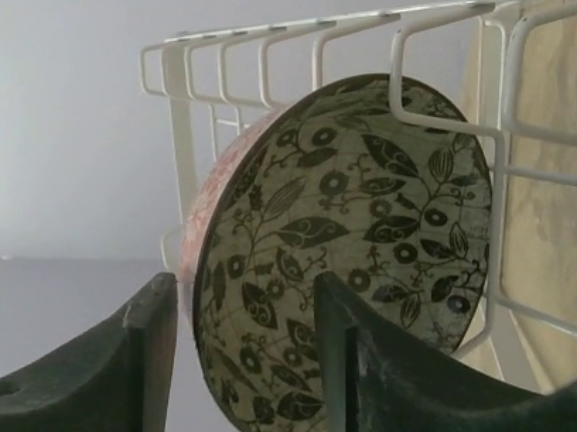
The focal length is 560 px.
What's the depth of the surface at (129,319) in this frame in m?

0.106 m.

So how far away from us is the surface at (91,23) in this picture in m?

0.451 m.

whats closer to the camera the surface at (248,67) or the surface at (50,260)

The surface at (248,67).

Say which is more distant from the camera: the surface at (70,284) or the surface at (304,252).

The surface at (70,284).

